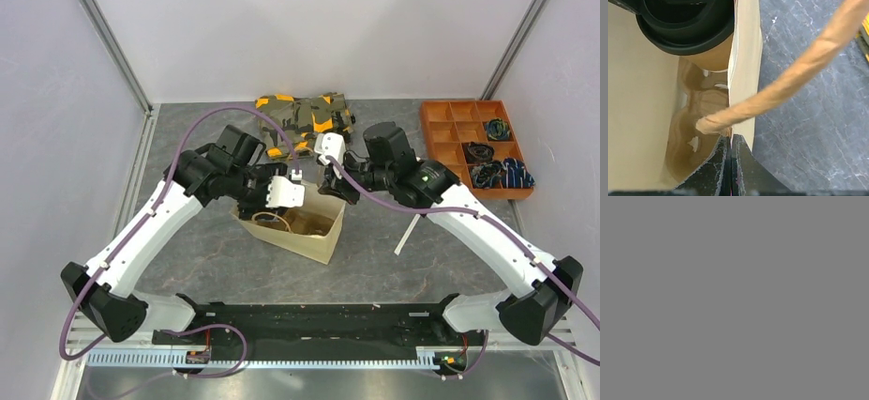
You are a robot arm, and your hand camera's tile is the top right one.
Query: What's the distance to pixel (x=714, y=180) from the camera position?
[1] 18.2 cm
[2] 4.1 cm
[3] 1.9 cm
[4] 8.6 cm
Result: [4]
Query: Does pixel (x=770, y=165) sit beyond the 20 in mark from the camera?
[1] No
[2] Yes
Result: [1]
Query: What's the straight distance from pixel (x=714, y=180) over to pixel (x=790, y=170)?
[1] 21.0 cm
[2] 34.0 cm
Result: [2]
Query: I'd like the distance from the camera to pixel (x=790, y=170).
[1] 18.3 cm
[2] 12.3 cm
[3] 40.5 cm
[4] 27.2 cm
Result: [3]
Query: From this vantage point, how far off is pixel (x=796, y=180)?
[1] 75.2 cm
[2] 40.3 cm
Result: [2]
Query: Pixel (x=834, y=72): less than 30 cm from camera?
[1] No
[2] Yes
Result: [1]
